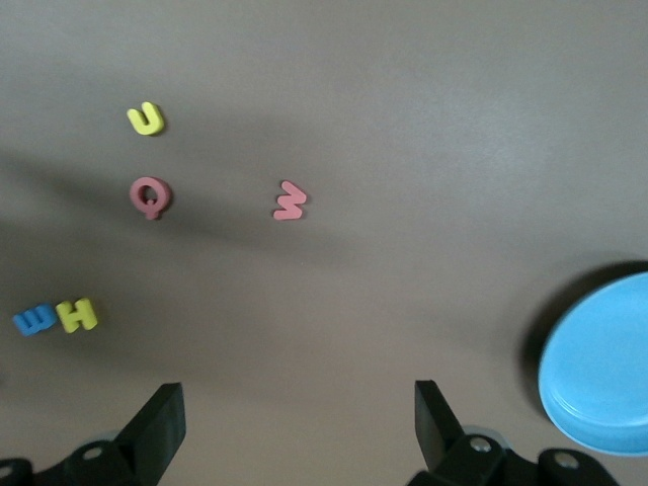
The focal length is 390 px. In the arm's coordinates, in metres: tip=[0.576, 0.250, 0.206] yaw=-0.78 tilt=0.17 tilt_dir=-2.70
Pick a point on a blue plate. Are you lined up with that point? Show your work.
Blue plate: pixel (592, 377)
Going straight down, the gripper lands at: (325, 248)
Gap right in the picture ≈ 0.266 m
Gap up in the picture ≈ -0.132 m
Picture right, in the arm's axes = (cos(yaw), sin(yaw)) = (cos(-0.78), sin(-0.78)) = (0.711, -0.703)
Picture up, in the arm's axes = (-sin(yaw), cos(yaw)) = (0.703, 0.711)
Move = gap right · picture right + gap up · picture up = 0.266 · (0.711, -0.703) + (-0.132) · (0.703, 0.711) = (0.096, -0.281) m
Target = tip + move = (0.576, 0.250) + (0.096, -0.281) = (0.672, -0.031) m
Distance to move = √(0.096² + (-0.281)²) = 0.297 m
Lined up (within 0.02 m)? 0.297 ≥ 0.02, so no
